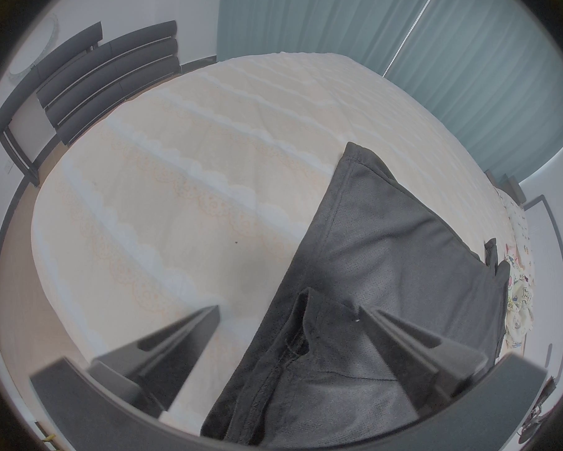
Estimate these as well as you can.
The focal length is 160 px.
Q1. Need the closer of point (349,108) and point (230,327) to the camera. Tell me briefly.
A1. Point (230,327).

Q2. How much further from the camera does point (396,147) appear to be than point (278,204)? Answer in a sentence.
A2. Depth difference is 9.3 cm.

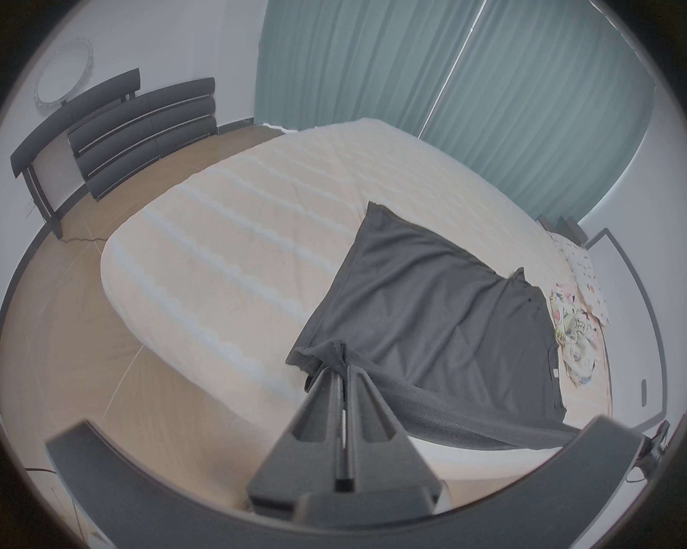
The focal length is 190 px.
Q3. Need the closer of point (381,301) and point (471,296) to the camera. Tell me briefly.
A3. Point (381,301).

